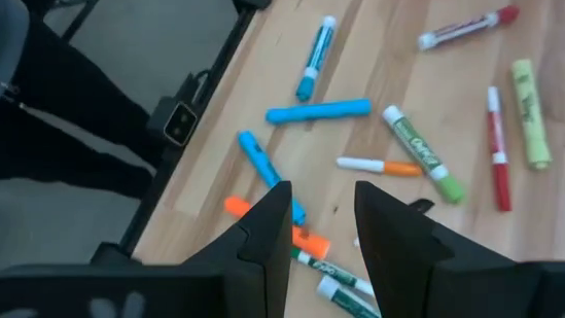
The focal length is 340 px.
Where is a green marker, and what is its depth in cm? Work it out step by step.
Position in the image: (447, 183)
Edges: (385, 108), (460, 201)
Size in pixels = √((460 - 385)² + (201 - 108)²) = 119 px
Real size ≈ 12.0 cm
Distance = focal length × real size / size in pixels = 340 × 12.0 / 119 = 34.3 cm
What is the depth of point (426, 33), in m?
0.416
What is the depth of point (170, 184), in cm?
39.8
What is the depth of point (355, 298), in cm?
30.3
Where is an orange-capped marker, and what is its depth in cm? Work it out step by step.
Position in the image: (400, 169)
Edges: (336, 163), (421, 171)
Size in pixels = √((421 - 336)² + (171 - 163)²) = 85 px
Real size ≈ 8.8 cm
Distance = focal length × real size / size in pixels = 340 × 8.8 / 85 = 35.2 cm
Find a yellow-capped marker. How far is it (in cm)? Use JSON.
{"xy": [538, 153], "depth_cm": 32.5}
